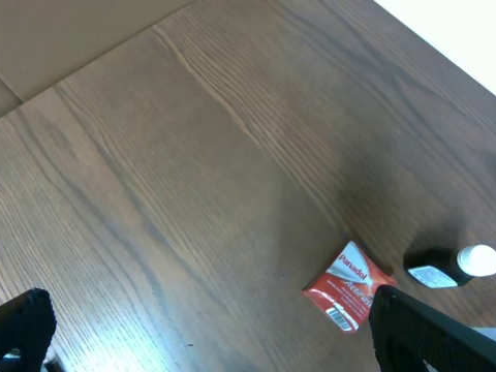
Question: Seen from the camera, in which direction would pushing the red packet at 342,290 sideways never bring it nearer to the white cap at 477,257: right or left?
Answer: Left.

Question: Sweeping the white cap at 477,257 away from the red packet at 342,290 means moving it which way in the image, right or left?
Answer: Right.

